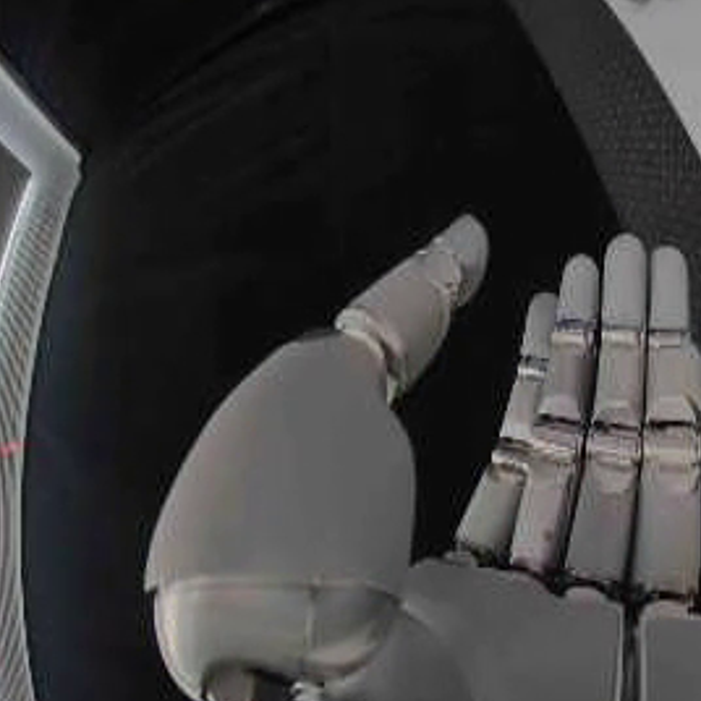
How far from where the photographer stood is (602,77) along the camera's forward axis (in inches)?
9.18

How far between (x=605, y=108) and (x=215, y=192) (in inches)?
40.46

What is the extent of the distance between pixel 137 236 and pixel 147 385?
489 millimetres

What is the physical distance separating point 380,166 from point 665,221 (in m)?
0.699

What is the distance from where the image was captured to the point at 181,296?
939mm

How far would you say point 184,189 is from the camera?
109.7 centimetres

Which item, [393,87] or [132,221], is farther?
[132,221]

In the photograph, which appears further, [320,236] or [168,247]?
[168,247]

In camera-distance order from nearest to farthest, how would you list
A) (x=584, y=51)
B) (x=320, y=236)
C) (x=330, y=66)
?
1. (x=584, y=51)
2. (x=320, y=236)
3. (x=330, y=66)

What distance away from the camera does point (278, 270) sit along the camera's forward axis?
2.735 feet

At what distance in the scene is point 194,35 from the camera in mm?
1304

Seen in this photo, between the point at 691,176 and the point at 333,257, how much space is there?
682mm

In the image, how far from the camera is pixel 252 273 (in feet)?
2.826

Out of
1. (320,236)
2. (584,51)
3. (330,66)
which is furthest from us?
(330,66)

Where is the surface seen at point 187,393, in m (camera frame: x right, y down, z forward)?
(-0.399, 0.080, 0.832)

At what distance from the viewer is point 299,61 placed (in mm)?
1105

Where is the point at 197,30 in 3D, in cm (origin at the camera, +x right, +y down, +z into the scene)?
(-72.9, -109.5, 128.7)

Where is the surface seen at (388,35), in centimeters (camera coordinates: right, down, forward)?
(8.2, -82.4, 99.6)

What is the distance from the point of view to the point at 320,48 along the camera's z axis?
1.090 meters

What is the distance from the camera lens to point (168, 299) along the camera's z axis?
95.8 cm

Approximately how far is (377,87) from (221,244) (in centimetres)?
55.5

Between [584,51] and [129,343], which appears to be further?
[129,343]

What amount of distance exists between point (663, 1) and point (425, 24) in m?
1.053
